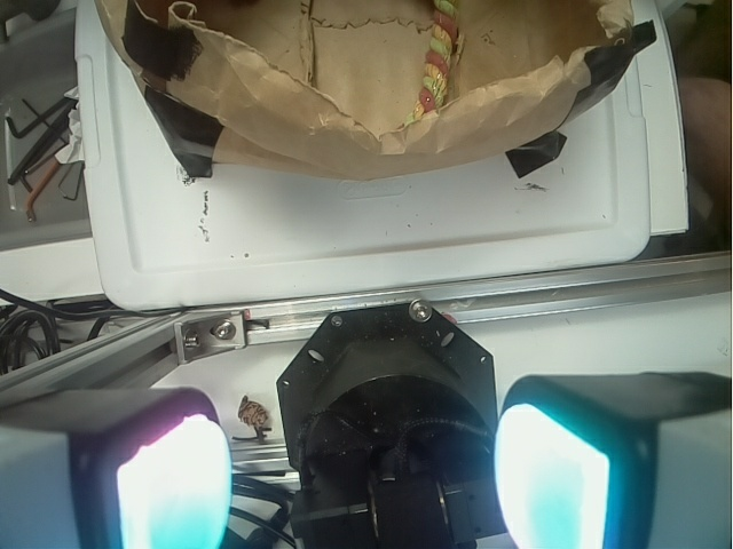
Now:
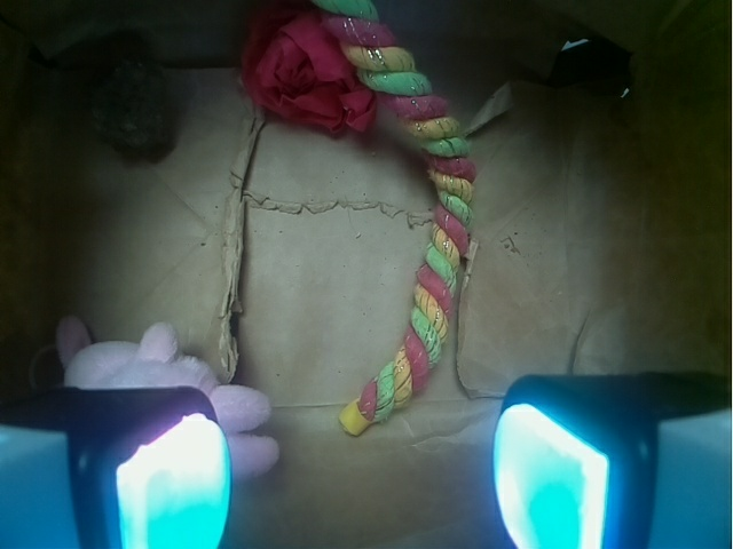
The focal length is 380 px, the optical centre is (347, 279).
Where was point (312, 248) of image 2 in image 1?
[356, 49]
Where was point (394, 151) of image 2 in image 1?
out of view
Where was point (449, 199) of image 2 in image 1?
[441, 2]
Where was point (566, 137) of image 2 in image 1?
out of view
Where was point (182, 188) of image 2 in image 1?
[271, 19]
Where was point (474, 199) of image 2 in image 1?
[461, 9]
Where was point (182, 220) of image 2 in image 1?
[272, 39]
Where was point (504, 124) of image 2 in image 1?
out of view
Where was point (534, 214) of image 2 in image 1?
[503, 17]
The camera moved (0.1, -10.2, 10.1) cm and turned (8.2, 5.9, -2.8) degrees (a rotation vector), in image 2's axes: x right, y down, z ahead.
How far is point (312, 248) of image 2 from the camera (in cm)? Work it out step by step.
In image 1: (356, 49)
Lens distortion: small
With the camera's turn undone = (356, 49) rotated by (-8.2, -5.9, 2.8) degrees = (327, 117)
Disparity in y = 117 - 248 = -131 px
Pixels from centre = 117 - 279 = -162 px
Depth = (focal length * move down - pixels from centre * move ahead) / disparity = (380 * (-10.2) - (-162) * 10.1) / (-131) = (-3876 - (-1636.2)) / (-131) = -2239.8 / (-131) = 17.1 cm
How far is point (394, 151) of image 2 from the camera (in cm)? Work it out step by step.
In image 1: out of view, so can't triangulate
Depth by eye: about 16.4 cm
